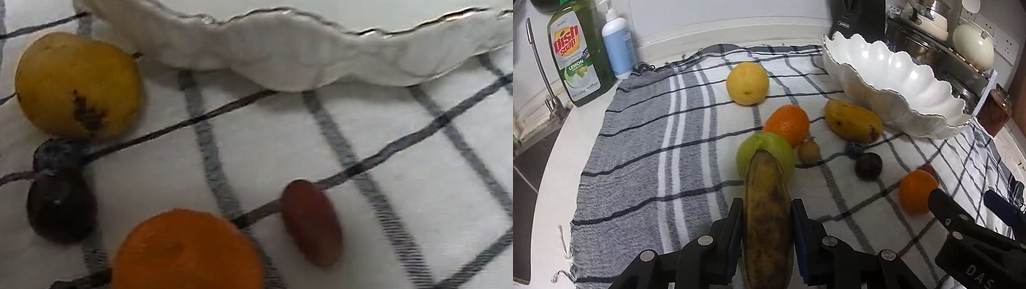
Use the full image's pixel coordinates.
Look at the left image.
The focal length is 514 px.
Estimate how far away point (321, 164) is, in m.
0.21
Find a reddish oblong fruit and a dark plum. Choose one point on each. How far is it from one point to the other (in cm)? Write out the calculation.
Reddish oblong fruit: pixel (312, 233), depth ≈ 17.2 cm
Dark plum: pixel (62, 204), depth ≈ 16.9 cm
Gap in the image plane ≈ 9.0 cm
Depth gap = 17.2 − 16.9 = 0.3 cm
Straight-line distance = √(gap in the image plane² + depth gap²) = √(9.0² + 0.3²) = 9.0 cm
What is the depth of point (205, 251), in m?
0.14
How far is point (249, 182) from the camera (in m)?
0.20
